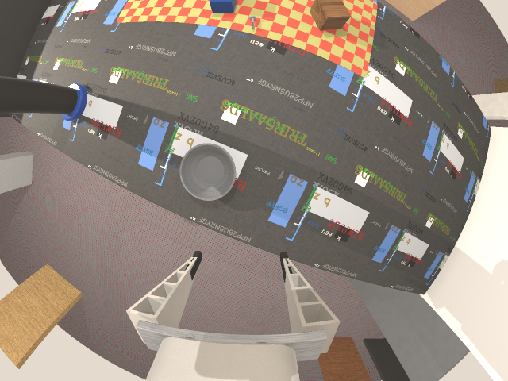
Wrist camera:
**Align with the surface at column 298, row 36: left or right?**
right

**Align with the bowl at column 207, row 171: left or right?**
left

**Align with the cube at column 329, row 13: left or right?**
right

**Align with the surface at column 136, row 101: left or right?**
left

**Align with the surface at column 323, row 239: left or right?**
right

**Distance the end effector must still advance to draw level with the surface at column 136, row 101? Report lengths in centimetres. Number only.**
18.8

